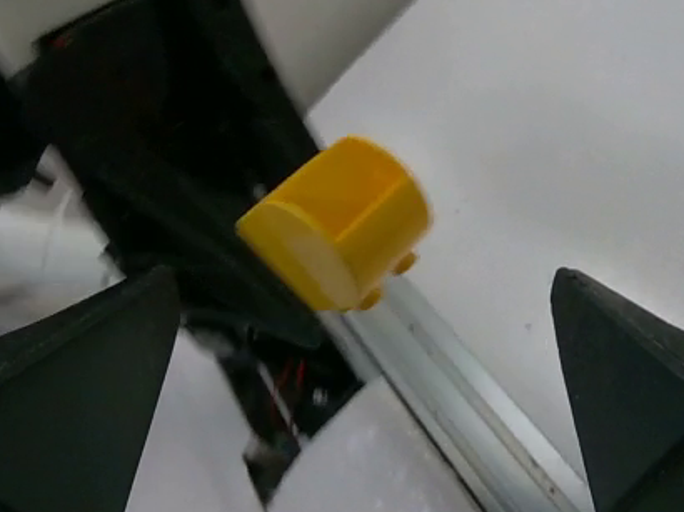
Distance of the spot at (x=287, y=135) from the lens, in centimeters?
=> 23.2 centimeters.
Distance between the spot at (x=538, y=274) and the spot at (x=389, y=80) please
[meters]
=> 0.316 meters.
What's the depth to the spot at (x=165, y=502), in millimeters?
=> 643 millimeters.
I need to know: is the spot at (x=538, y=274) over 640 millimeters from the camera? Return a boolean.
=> False
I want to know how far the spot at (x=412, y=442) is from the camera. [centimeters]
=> 50.1 centimeters.
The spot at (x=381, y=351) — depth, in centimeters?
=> 56.9 centimeters.
